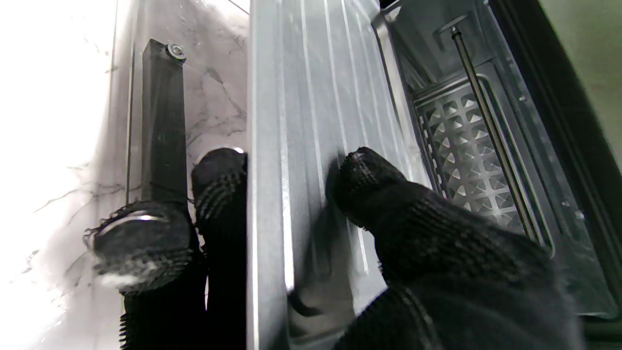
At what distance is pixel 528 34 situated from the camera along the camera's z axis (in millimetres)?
147

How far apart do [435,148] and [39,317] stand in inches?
14.98

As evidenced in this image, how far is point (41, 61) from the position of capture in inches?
4.95

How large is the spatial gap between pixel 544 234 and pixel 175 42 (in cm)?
34.3

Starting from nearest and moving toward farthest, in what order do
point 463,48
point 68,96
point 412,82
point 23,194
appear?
point 23,194, point 68,96, point 463,48, point 412,82

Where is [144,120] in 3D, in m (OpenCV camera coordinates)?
(-0.086, -0.031, 0.141)

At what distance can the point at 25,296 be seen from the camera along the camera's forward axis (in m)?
0.10

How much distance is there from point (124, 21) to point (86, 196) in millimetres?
114

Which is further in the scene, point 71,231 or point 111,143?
point 111,143

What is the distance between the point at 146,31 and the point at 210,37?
0.05m

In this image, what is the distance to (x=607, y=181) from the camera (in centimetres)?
12.1

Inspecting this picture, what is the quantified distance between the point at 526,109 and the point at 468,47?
14.7 cm

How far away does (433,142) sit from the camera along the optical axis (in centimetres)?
34.9

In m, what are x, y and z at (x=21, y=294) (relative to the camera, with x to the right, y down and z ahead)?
(-0.110, 0.045, 0.100)

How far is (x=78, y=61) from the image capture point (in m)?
0.14

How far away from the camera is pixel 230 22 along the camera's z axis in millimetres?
242

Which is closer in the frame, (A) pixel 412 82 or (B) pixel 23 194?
(B) pixel 23 194

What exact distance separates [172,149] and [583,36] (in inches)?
27.08

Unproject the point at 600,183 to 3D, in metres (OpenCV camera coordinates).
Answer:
(0.139, 0.003, 0.123)

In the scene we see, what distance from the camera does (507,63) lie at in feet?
0.56

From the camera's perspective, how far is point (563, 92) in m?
0.13

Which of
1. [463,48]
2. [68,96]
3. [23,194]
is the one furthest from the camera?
[463,48]

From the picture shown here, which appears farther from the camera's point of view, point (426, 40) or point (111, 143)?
point (426, 40)
